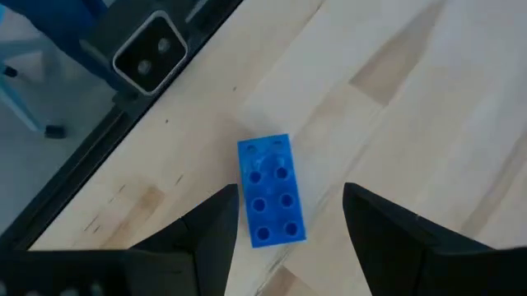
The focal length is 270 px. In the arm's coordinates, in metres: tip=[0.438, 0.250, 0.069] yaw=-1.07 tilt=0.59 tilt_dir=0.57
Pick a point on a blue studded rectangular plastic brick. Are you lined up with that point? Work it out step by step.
Blue studded rectangular plastic brick: pixel (273, 208)
Spot straight below the gripper: (290, 199)
Offset right in the image ≈ -0.010 m
Offset up in the image ≈ -0.005 m
Image right, in the arm's axes = (cos(yaw), sin(yaw)) = (cos(-1.07), sin(-1.07)) = (0.480, -0.877)
Image up, in the arm's axes = (-sin(yaw), cos(yaw)) = (0.877, 0.480)
Move = offset right · image right + offset up · image up = -0.010 · (0.480, -0.877) + (-0.005) · (0.877, 0.480) = (-0.009, 0.006) m
New position = tip + move = (0.438, 0.250) + (-0.009, 0.006) = (0.429, 0.256) m
Length of the move = √((-0.009)² + 0.006²) = 0.011 m
Lined up (within 0.02 m)? 0.011 < 0.02, so yes
